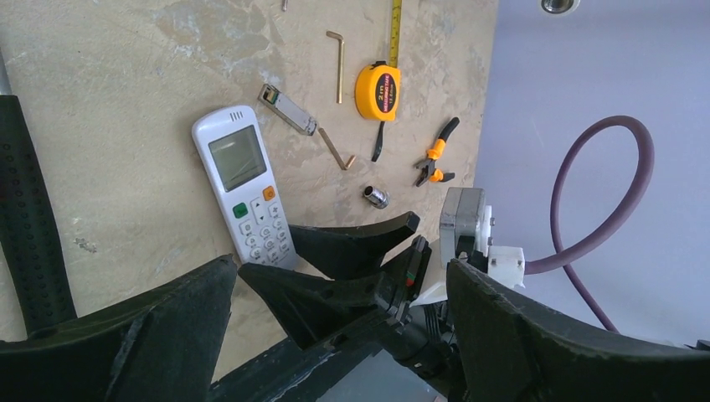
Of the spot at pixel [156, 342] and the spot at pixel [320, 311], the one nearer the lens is the spot at pixel [156, 342].
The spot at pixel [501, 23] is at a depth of 706 mm.
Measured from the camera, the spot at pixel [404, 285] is 225 mm away.
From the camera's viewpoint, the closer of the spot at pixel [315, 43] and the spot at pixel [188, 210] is the spot at pixel [188, 210].
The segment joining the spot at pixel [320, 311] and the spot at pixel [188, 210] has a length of 115 mm.
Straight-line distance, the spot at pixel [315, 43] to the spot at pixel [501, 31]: 552 mm.
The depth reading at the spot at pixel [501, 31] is 709 mm.
